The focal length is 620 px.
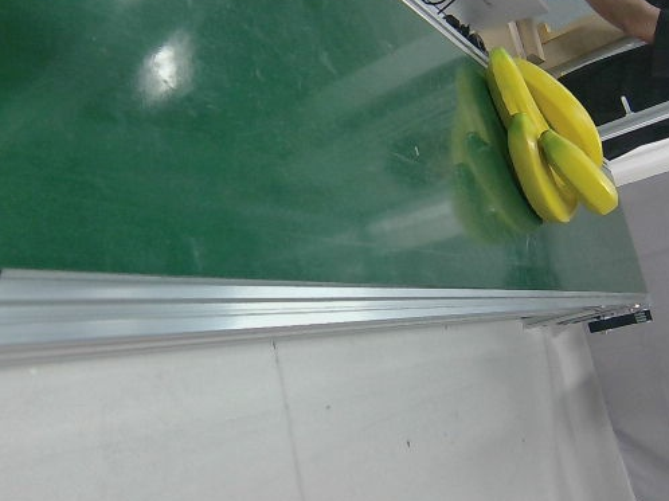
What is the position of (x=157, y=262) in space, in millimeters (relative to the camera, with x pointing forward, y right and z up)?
(223, -64, -4)

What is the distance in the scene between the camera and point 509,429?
0.996 metres

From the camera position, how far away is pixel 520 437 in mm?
1025

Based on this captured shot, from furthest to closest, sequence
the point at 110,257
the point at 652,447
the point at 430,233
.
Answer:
the point at 652,447 → the point at 430,233 → the point at 110,257

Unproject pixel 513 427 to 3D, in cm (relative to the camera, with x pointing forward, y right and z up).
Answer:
(101.4, 28.8, -28.5)

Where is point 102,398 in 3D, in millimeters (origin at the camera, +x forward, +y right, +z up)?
(414, -156, -99)

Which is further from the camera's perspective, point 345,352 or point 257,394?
point 345,352

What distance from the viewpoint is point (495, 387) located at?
997 mm

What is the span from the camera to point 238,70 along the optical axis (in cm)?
29.9

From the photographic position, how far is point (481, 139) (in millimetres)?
620

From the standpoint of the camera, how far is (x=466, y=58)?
2.149 ft

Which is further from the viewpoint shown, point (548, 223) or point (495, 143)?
point (548, 223)

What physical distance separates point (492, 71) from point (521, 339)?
61.8 cm

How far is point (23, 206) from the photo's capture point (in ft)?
0.606

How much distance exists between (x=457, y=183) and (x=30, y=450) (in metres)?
0.368

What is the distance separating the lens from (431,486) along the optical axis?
2.461 ft

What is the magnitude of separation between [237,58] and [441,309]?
0.215 metres

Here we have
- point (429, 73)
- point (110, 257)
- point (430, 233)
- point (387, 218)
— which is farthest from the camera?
point (429, 73)

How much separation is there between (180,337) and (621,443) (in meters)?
1.589

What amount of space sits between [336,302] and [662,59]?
1599mm

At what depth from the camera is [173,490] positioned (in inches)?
17.38

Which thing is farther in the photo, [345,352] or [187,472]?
[345,352]

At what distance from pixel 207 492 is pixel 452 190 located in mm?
303
